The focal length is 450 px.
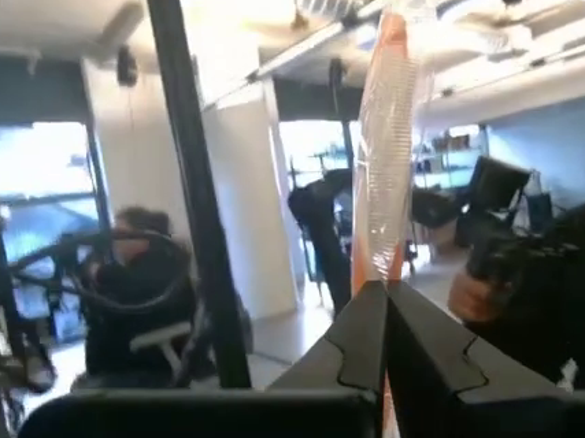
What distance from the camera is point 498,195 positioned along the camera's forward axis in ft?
1.740

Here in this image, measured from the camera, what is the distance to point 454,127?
483.8 cm

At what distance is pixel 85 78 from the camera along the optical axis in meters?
4.603

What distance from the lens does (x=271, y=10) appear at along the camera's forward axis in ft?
12.160

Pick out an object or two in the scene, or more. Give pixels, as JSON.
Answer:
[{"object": "orange clear-wrapped toothbrush", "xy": [385, 149]}]

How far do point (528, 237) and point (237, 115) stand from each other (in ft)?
15.148

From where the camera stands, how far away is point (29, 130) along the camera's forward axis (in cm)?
442.7

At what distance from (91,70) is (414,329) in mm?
5142

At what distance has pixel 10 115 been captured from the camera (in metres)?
4.397

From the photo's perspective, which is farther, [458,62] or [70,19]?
[458,62]

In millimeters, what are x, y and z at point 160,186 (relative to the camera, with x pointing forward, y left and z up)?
(4646, 1296, 322)

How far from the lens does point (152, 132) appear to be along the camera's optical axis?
15.266 feet

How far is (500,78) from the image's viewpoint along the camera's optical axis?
469.2cm

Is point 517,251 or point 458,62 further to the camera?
point 458,62

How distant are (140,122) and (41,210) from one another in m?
1.214

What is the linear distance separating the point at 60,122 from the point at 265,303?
265.7 centimetres

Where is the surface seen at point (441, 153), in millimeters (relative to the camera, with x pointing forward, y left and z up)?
(4818, -1679, 732)

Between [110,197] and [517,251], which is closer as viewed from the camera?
[517,251]
